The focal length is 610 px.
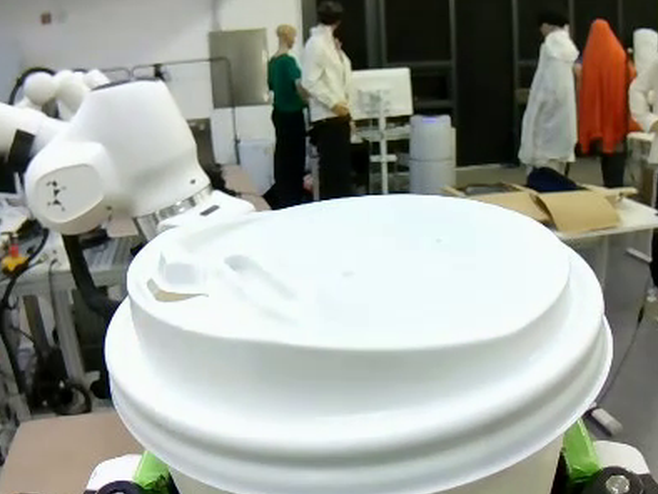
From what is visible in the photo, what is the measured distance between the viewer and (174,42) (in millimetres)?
5987

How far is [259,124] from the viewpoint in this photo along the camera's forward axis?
20.641 ft

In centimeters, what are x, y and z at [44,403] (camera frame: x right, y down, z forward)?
(-112.2, 61.5, 217.3)

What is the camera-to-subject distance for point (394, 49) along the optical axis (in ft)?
20.752

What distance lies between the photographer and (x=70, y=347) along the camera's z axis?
2142 millimetres

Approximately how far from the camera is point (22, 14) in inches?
218.10

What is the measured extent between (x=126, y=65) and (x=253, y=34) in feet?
4.493

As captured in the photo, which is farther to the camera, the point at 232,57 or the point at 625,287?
the point at 232,57

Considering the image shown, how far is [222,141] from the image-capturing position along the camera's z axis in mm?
6267

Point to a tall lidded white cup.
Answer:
(359,357)

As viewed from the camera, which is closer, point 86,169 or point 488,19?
point 86,169

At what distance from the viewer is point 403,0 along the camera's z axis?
6210 mm

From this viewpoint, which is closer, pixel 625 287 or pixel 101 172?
pixel 101 172

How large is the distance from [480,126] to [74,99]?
5.362 meters

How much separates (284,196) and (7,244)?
3.079 meters

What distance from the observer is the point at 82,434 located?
0.915 metres

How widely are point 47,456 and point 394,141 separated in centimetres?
504.4

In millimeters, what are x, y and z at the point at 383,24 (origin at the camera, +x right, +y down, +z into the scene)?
(577, -2394, 6245)
